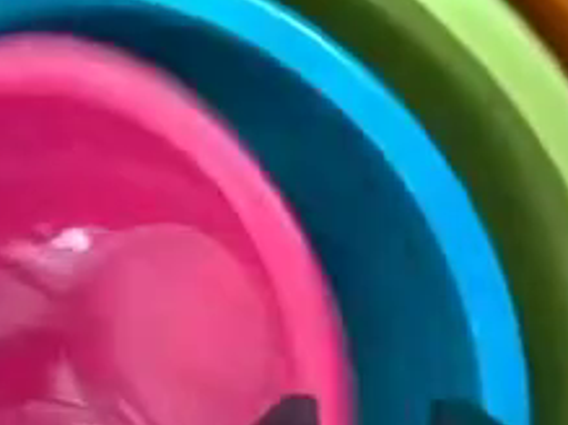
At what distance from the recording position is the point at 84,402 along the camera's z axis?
0.502 ft

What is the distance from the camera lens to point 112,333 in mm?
153

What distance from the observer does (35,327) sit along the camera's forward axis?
0.152 metres

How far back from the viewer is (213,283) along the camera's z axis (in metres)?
0.151

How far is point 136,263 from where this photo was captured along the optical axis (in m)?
0.151

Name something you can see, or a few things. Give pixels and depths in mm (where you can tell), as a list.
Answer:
- teal bowl [416,244]
- magenta-pink bowl [73,338]: 153 mm

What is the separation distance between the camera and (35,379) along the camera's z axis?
0.152m
